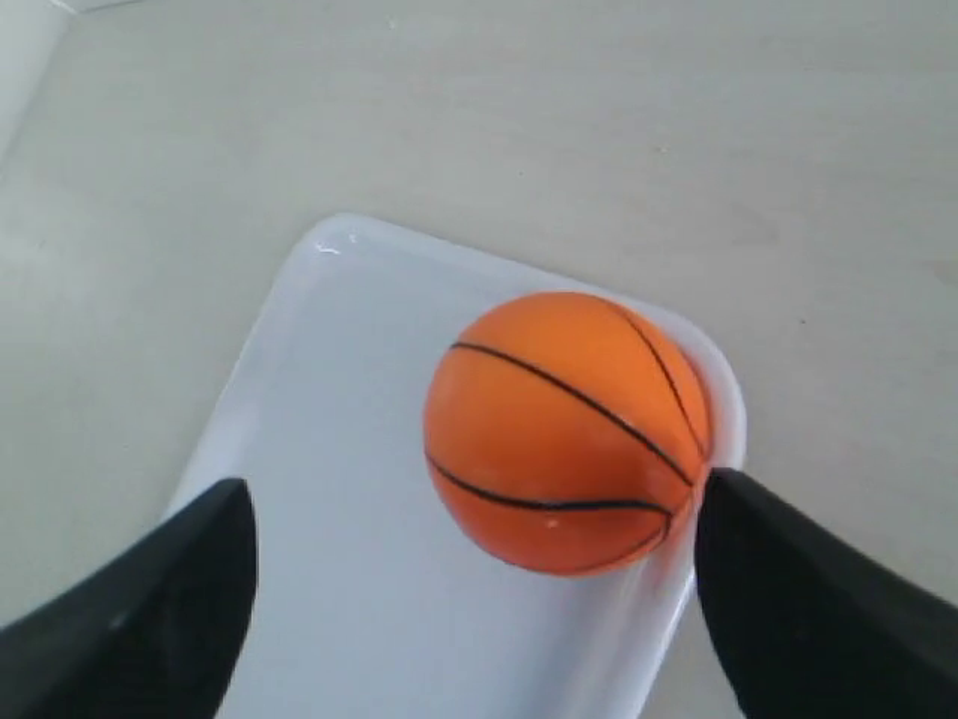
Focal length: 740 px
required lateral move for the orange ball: Right
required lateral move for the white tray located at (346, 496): Left
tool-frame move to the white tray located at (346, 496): Left 1.6 inches, then down 2.4 inches, then forward 4.1 inches
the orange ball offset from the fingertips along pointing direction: 0.6 inches
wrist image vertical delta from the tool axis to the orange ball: Up 0.3 inches
